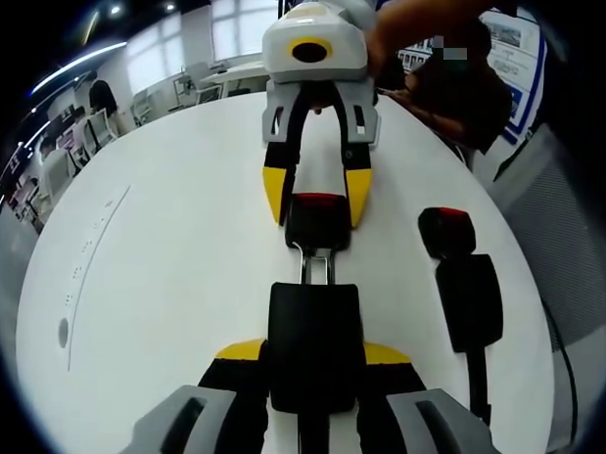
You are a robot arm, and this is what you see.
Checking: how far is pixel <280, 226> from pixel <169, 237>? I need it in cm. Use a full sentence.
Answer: Pixel <169, 237> lies at a distance from pixel <280, 226> of about 11.6 centimetres.
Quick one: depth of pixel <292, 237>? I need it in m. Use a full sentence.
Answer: Seen from the camera, pixel <292, 237> lies at a depth of 0.157 metres.
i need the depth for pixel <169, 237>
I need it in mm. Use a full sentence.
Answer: Pixel <169, 237> has a depth from the camera of 180 millimetres.
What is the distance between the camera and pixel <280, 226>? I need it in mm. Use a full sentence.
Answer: The depth of pixel <280, 226> is 182 millimetres.
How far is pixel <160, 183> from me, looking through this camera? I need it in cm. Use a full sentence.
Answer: In camera coordinates, pixel <160, 183> has a depth of 24.6 centimetres.
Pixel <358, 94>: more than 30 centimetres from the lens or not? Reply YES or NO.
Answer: NO
